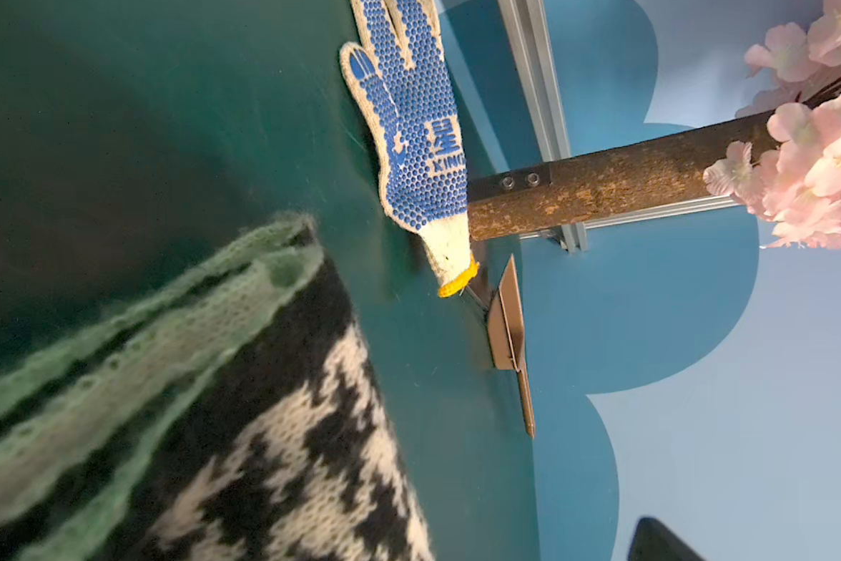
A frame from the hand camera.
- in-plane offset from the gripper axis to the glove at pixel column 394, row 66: right: 0.3 cm / up: 5.1 cm
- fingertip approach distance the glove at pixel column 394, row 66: 22.2 cm
